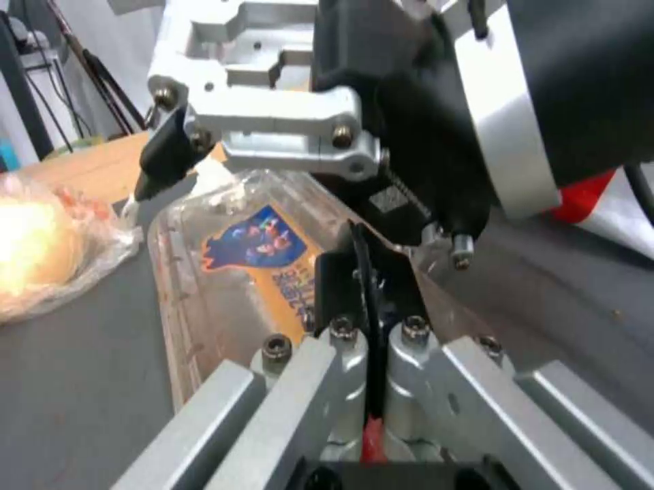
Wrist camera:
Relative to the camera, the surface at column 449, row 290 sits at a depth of 19.6 centimeters.
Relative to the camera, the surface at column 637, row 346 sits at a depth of 16.0 centimeters.
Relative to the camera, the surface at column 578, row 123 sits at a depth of 7.9 centimeters.
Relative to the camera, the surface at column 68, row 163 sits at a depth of 46.0 centimeters.
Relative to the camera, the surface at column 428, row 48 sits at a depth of 9.2 centimeters.
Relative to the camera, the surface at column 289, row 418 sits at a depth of 6.7 centimeters.
